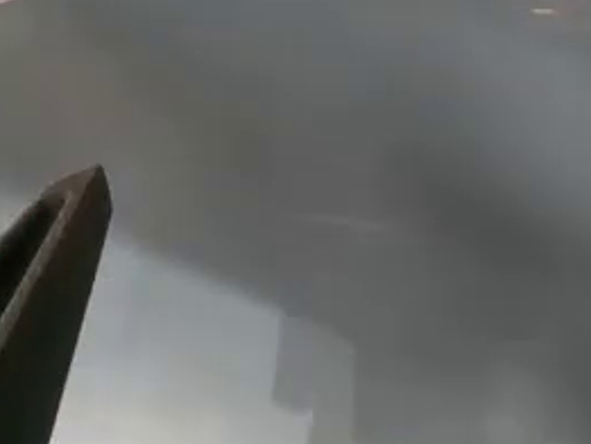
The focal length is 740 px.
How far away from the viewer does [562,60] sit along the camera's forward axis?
320 mm

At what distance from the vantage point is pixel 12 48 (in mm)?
340

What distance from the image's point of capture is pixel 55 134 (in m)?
0.320

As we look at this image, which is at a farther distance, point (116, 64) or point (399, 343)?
point (116, 64)

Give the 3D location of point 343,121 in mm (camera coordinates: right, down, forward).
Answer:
(21, -44, 317)

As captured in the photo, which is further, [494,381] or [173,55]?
[173,55]

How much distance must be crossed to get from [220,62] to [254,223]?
81mm

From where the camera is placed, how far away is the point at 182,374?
0.905 ft

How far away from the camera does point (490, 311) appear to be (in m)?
0.280

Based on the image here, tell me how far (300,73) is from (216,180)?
0.207 feet

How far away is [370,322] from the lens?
0.281 m

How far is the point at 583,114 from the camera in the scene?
312mm

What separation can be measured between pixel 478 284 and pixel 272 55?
137 mm

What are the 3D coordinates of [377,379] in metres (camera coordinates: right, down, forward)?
(0.030, 0.058, 0.272)

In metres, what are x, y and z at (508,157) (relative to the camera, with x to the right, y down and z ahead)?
(0.090, -0.028, 0.307)

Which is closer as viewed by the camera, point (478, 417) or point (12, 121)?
point (478, 417)

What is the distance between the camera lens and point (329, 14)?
339 mm

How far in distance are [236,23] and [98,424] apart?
184mm

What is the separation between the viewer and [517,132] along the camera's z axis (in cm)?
31.1

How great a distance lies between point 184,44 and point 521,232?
171 millimetres

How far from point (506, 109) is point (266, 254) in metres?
0.122
